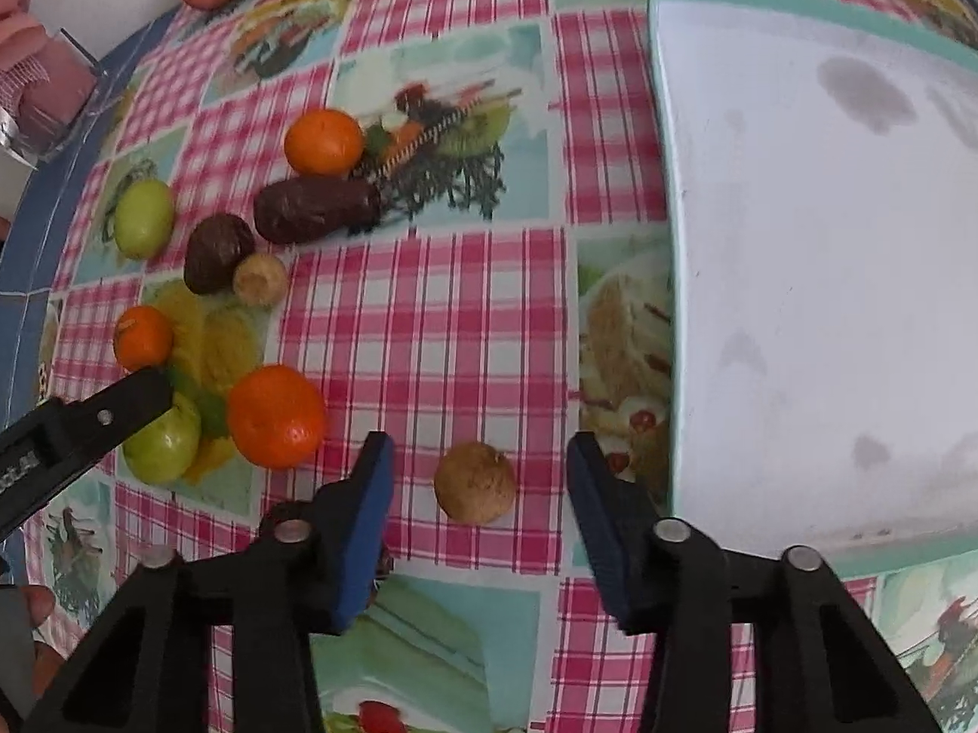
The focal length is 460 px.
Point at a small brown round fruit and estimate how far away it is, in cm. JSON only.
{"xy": [476, 483], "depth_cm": 12.7}
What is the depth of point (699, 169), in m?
0.15
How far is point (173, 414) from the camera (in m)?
0.16
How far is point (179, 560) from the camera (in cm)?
6.4
